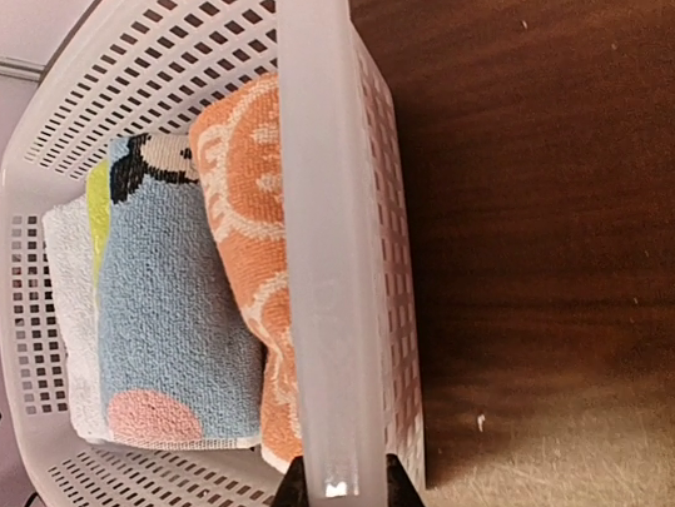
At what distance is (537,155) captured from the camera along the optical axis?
14.3 cm

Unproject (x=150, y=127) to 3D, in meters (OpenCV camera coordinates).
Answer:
(-0.106, -0.071, 0.217)

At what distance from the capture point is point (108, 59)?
0.545 feet

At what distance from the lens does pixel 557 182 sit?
0.138 m

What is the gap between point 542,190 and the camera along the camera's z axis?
142 millimetres

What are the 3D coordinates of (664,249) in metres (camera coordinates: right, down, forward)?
(0.111, -0.001, 0.115)

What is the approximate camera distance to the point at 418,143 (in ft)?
0.564

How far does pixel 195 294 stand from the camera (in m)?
0.154

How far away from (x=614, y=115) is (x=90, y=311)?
296 mm

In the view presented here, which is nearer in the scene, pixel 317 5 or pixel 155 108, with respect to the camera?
pixel 317 5

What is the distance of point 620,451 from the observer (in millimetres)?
120

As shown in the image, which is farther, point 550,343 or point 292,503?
point 550,343

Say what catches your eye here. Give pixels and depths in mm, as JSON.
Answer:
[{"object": "peach-orange towel", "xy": [247, 198], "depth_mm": 125}, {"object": "light blue towel", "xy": [165, 298], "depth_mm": 152}]

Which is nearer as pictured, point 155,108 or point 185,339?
point 185,339

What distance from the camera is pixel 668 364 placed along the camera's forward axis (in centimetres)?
11.3

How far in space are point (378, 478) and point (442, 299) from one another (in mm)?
104

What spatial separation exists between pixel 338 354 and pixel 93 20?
0.181 meters

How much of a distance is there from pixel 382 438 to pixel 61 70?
22.1 cm
